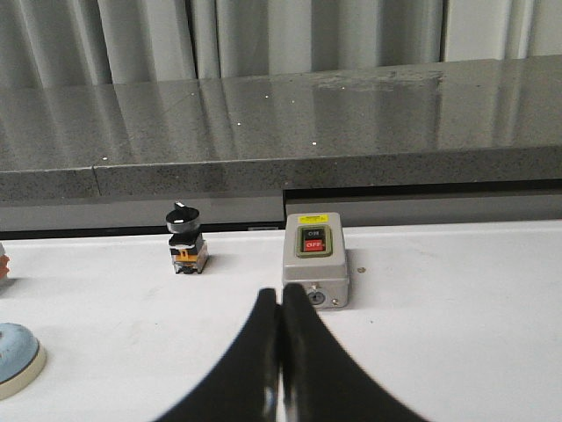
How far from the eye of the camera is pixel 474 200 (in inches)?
19.80

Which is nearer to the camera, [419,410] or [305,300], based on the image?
[305,300]

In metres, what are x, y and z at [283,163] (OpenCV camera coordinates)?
(0.006, -0.043, 0.489)

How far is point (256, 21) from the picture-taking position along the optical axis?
1.039 metres

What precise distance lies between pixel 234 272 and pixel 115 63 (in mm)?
811

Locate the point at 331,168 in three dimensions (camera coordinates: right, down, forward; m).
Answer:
(0.060, -0.037, 0.487)

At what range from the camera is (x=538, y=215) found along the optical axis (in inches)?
19.90

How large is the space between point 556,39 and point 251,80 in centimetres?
68.4

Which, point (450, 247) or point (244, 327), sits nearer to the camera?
point (244, 327)

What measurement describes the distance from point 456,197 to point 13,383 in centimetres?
46.5

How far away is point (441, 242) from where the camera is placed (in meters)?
0.480

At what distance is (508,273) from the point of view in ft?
1.381

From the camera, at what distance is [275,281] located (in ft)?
1.444

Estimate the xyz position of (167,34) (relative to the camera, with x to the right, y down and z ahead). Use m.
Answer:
(-0.260, -0.390, 1.023)

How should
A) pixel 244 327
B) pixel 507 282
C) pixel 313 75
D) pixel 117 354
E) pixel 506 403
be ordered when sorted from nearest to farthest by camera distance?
pixel 244 327 < pixel 506 403 < pixel 117 354 < pixel 507 282 < pixel 313 75

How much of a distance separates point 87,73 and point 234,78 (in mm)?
379

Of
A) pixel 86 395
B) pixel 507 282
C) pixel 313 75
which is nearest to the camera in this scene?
pixel 86 395

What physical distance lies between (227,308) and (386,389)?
16.2 cm

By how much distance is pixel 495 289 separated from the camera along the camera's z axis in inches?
15.82

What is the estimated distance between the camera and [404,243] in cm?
48.4

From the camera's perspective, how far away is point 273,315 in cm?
9.5

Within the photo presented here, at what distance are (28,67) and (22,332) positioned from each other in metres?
0.987
